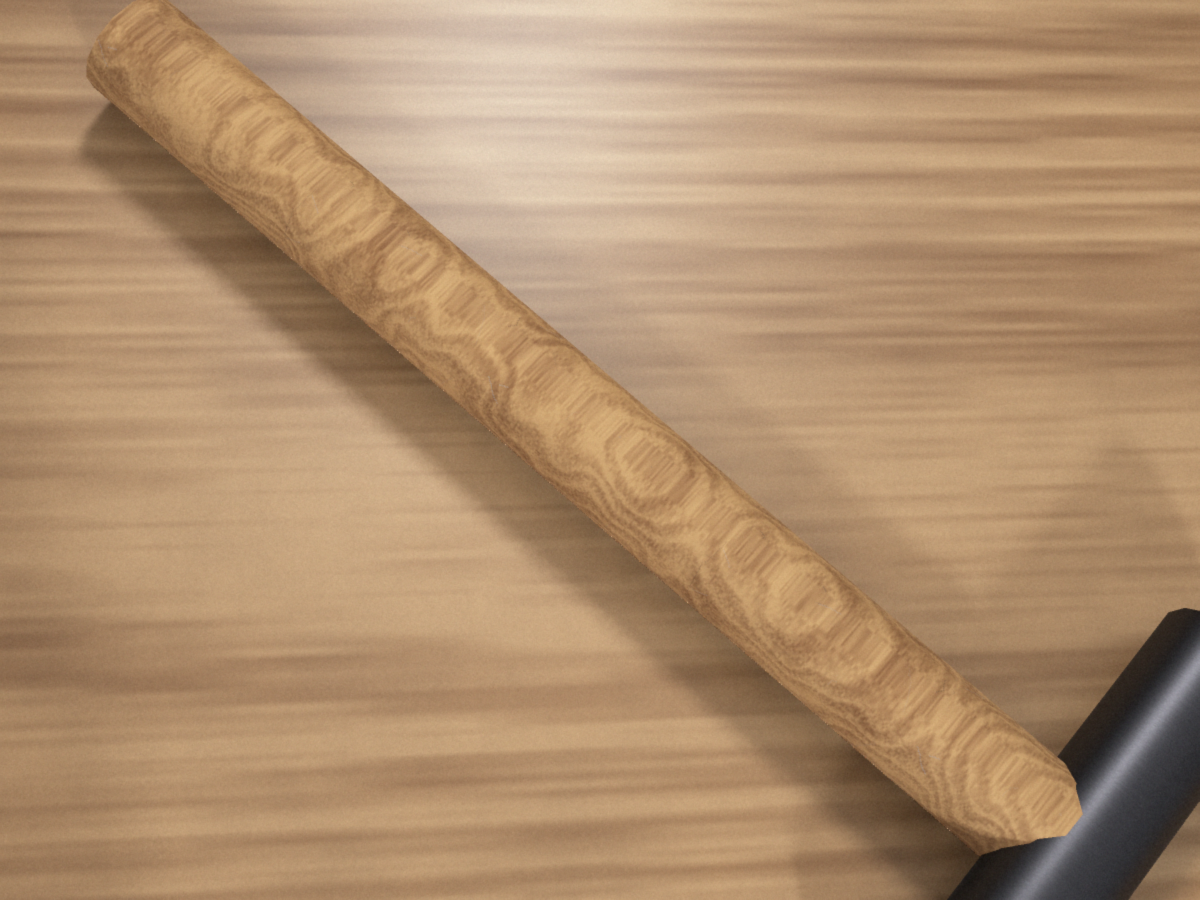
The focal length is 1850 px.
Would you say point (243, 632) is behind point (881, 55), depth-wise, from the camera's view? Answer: No
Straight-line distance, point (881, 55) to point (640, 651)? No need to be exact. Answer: 162 mm
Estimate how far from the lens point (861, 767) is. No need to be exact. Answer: 376 mm
